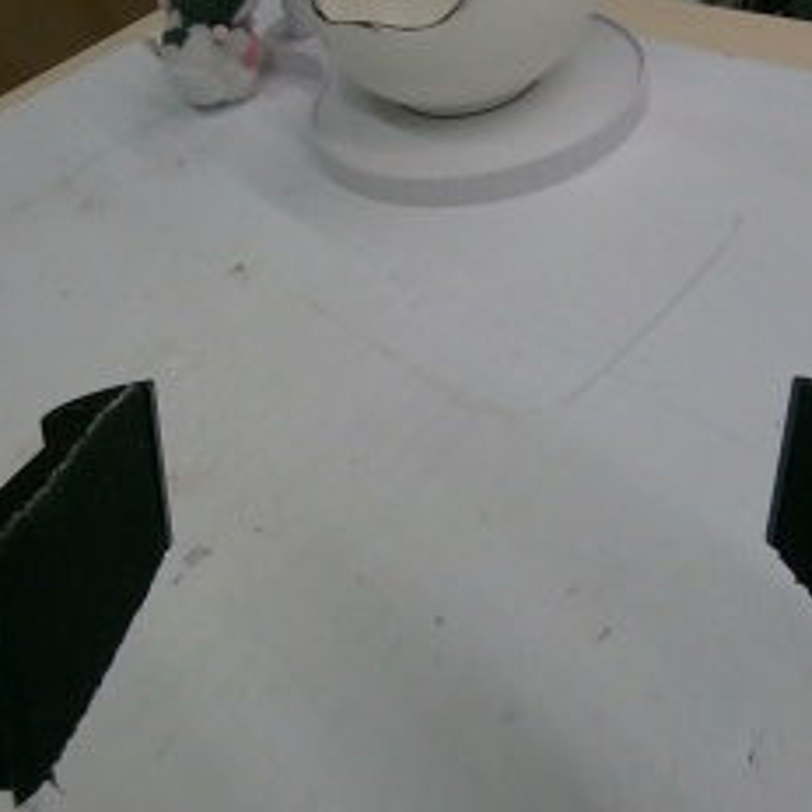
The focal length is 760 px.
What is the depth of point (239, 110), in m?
0.446
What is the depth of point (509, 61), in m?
0.323
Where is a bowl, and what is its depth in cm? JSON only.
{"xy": [446, 40], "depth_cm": 30.7}
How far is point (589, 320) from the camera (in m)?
0.277
